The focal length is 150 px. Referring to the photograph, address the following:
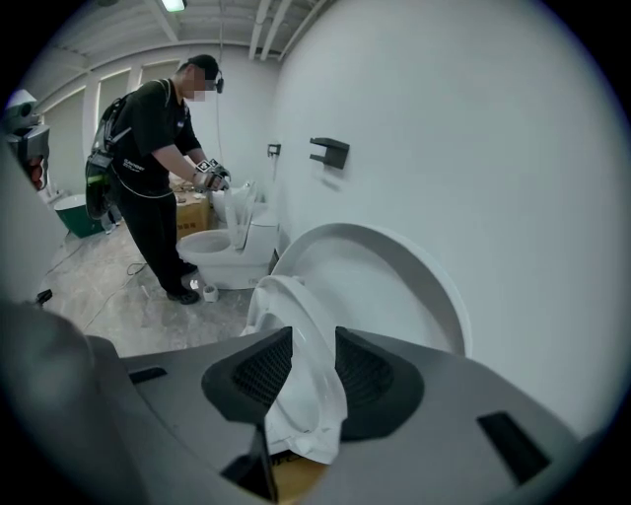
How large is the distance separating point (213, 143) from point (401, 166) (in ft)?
8.461

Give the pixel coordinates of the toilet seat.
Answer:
(295, 324)

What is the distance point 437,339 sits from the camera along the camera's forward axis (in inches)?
3.80

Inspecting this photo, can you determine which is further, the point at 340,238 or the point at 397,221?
the point at 397,221

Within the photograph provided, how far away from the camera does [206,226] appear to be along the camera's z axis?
1.451m

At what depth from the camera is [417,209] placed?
298 mm

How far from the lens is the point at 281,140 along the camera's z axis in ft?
3.913

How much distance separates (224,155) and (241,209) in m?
0.983

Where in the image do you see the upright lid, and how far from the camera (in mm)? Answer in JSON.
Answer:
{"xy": [394, 287], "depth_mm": 141}

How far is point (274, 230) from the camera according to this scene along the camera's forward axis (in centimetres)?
90.4

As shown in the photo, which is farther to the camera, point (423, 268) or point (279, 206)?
point (279, 206)

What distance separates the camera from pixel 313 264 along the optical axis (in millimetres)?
245

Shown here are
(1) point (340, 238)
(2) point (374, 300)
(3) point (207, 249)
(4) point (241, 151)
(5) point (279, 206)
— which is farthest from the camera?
(4) point (241, 151)

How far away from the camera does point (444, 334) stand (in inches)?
3.57

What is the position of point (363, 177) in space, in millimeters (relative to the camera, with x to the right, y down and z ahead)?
(156, -253, 435)

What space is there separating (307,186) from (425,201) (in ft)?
2.135

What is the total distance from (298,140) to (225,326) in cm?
136.8

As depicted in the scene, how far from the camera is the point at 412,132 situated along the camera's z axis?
26.5cm

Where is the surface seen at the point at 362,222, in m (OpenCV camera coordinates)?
(0.155, -0.108, 0.467)
